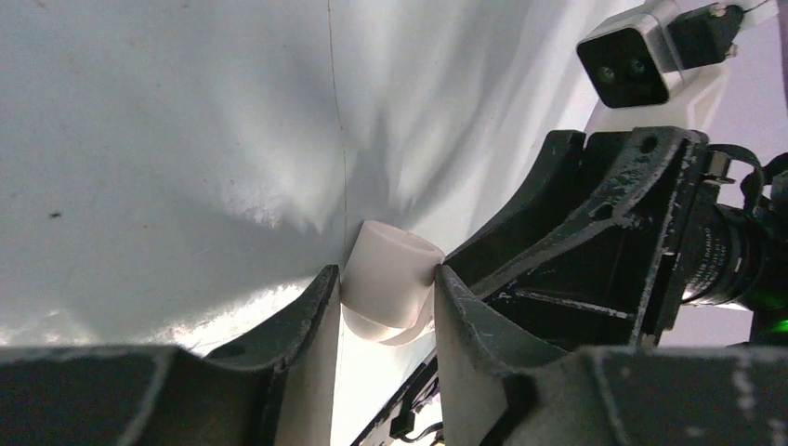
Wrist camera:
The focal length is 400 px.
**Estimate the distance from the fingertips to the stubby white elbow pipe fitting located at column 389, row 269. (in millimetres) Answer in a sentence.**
The stubby white elbow pipe fitting located at column 389, row 269 is located 9 mm from the end effector's fingertips.

